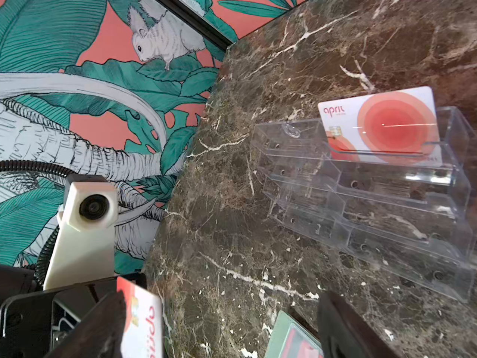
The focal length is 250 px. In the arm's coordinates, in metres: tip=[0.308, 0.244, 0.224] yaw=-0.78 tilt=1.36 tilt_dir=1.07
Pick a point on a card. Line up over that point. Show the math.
Card: pixel (142, 329)
Where the gripper would land: (435, 355)
Offset right in the picture ≈ -0.040 m
Offset up in the picture ≈ -0.002 m
Picture right, in the arm's axes = (cos(yaw), sin(yaw)) = (cos(-0.78), sin(-0.78)) = (0.711, -0.703)
Picture up, in the arm's axes = (-sin(yaw), cos(yaw)) = (0.703, 0.711)
Move = offset right · picture right + offset up · picture up = -0.040 · (0.711, -0.703) + (-0.002) · (0.703, 0.711) = (-0.030, 0.027) m
Target = tip + move = (0.308, 0.244) + (-0.030, 0.027) = (0.278, 0.271) m
Distance to move = √((-0.030)² + 0.027²) = 0.040 m
Lined up to begin with (within 0.02 m)? 0.040 ≥ 0.02, so no
